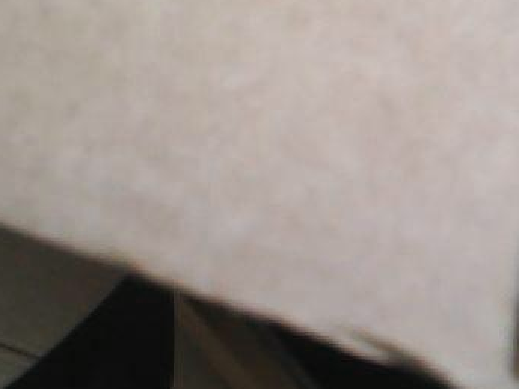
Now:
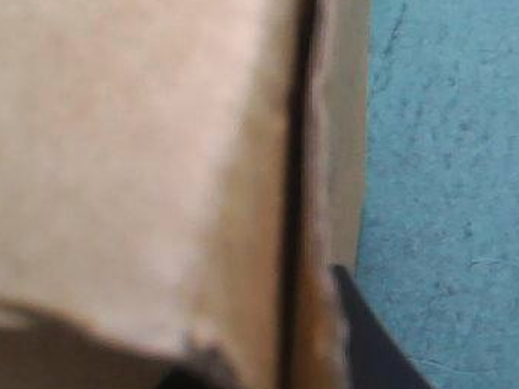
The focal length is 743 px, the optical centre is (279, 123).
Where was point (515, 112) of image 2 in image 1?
out of view
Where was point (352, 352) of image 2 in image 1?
on the gripper
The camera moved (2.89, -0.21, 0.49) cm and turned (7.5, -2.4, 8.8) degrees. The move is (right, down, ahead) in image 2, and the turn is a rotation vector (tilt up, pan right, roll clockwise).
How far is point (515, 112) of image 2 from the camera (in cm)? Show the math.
Same point in image 1: out of view, so can't triangulate
Depth by eye ~ 26.8 cm
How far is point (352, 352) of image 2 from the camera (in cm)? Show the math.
Same point in image 1: it moves with the camera, so can't triangulate
Depth by eye ~ 9.1 cm
